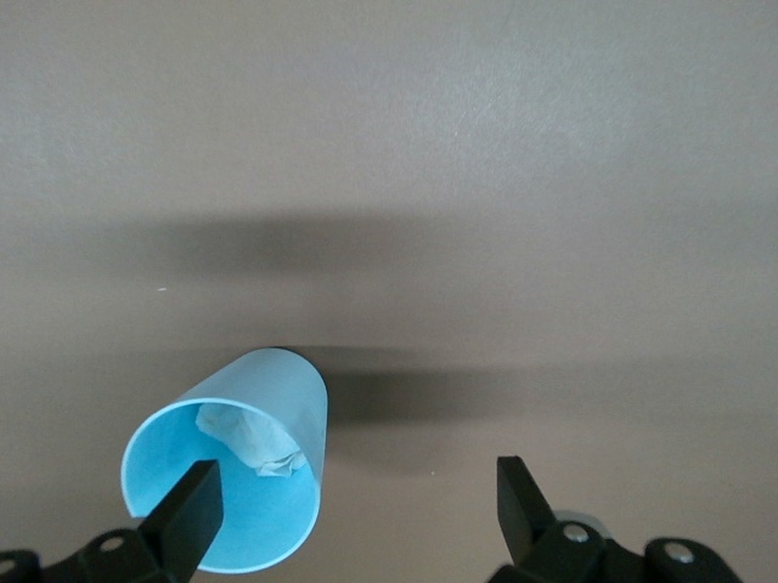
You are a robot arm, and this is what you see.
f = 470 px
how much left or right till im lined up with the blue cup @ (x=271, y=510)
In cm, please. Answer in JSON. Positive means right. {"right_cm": -4.3}
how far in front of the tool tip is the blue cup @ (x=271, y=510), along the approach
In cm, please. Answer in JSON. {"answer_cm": 4.4}
